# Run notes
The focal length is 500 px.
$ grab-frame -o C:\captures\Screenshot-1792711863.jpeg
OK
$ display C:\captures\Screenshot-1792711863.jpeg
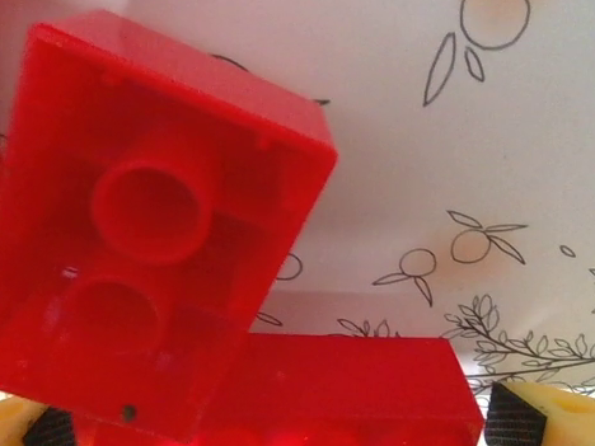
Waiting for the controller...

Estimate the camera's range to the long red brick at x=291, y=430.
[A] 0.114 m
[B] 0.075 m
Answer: [B]
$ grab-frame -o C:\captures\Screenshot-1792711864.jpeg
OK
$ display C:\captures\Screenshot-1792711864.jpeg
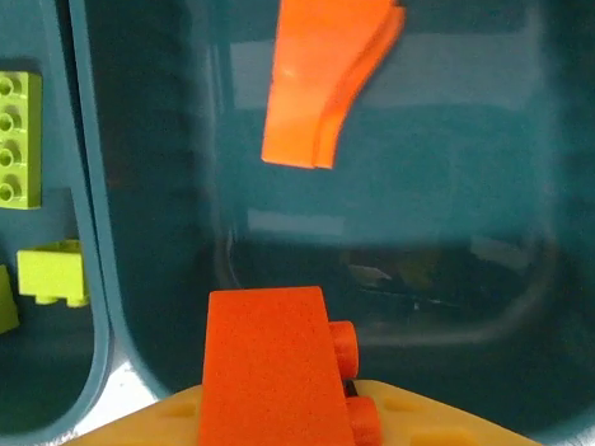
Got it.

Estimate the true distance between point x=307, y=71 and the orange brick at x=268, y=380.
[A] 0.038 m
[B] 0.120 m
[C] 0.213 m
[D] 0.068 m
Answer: [B]
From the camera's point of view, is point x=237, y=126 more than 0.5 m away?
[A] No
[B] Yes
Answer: [A]
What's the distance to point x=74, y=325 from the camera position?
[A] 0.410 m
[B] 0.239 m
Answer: [B]
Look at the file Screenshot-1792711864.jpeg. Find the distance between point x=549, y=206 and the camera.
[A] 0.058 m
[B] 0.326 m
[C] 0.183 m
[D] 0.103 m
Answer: [C]
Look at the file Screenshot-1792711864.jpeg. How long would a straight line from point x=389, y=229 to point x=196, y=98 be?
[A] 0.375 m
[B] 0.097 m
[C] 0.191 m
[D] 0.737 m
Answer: [B]
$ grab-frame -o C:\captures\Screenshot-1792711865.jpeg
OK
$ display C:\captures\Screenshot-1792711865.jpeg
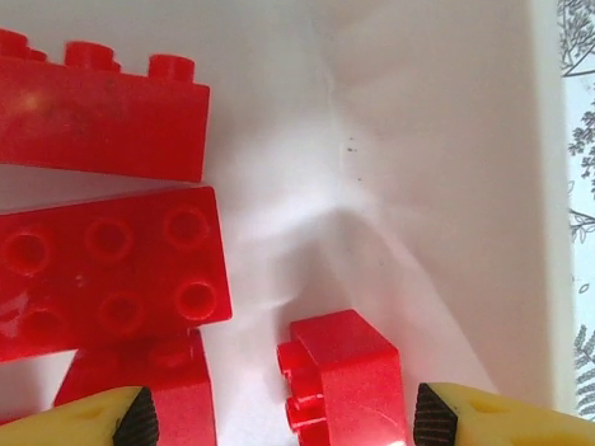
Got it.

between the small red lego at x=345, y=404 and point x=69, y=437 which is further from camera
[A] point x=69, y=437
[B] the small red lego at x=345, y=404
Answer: [B]
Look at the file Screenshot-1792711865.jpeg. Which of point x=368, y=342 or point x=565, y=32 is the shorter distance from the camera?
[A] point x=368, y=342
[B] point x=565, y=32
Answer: [A]
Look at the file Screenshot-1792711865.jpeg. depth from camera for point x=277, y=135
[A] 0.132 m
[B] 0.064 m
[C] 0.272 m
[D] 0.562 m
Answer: [A]
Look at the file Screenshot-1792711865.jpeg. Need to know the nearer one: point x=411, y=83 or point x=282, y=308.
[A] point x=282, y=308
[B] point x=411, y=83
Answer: [B]
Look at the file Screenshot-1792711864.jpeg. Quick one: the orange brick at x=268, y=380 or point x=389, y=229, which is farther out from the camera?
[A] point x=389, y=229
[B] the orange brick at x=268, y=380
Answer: [A]
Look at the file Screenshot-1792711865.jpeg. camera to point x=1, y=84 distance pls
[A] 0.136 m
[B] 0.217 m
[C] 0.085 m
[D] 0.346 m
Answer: [C]
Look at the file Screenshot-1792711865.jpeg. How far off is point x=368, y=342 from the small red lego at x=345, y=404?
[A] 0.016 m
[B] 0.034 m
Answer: [A]
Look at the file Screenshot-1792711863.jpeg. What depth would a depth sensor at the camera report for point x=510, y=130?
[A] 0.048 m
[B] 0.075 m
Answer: [B]
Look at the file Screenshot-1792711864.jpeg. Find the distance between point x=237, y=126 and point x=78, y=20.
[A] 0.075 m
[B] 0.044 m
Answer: [A]
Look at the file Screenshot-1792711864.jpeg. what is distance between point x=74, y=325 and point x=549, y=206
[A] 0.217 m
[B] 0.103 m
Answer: [A]
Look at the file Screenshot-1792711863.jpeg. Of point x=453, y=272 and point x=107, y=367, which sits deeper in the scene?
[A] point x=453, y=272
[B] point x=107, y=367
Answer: [A]
